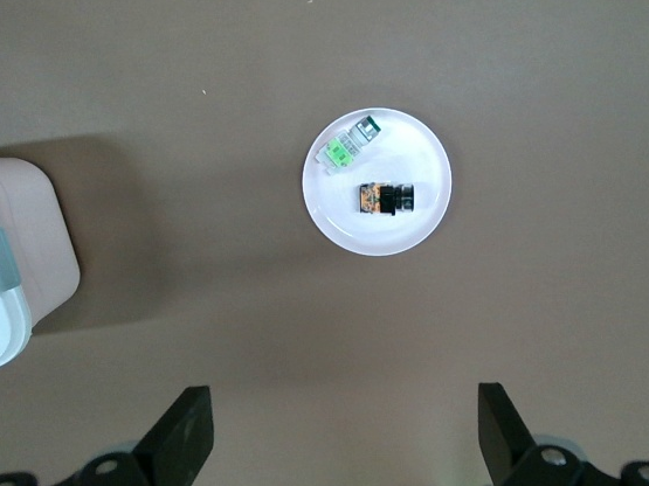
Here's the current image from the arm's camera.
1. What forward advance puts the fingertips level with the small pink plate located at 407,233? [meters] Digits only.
0.423
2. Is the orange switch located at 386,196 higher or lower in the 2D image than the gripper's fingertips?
higher
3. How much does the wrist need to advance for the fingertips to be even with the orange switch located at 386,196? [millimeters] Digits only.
396
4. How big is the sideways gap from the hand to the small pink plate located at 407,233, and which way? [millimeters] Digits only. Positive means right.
57
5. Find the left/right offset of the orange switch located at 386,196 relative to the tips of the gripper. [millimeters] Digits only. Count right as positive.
29
